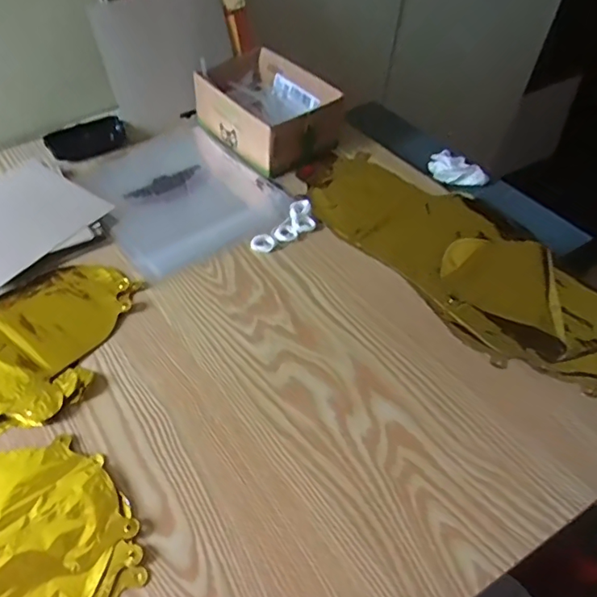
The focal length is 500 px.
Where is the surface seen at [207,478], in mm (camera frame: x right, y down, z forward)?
(-77, 155, 408)

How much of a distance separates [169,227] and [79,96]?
0.871 ft

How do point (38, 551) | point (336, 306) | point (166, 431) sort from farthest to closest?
point (336, 306), point (166, 431), point (38, 551)

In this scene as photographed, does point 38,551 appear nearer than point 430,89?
Yes

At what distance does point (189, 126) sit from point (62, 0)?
220mm

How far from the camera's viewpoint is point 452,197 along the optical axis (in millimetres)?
713

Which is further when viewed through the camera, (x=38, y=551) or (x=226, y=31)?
(x=226, y=31)

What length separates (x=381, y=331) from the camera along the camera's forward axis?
1.747 ft

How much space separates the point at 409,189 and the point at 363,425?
0.364m

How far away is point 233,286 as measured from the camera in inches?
22.33

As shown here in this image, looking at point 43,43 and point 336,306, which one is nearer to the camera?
point 336,306

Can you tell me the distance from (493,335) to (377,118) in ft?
1.535

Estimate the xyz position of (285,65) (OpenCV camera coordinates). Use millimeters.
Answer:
(-24, -339, 815)

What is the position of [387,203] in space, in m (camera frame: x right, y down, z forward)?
(0.111, -0.116, 0.690)

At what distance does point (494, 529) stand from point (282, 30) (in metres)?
1.151

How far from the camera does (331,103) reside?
0.712 metres

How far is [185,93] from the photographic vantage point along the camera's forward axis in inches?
31.29

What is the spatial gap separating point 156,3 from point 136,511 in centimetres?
67.4

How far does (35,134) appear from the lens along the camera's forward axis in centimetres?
73.1

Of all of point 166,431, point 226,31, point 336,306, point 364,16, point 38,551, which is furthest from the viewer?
point 364,16

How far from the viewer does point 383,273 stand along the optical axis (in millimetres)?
591

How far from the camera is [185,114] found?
31.68 inches

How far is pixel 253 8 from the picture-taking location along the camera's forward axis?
1210mm
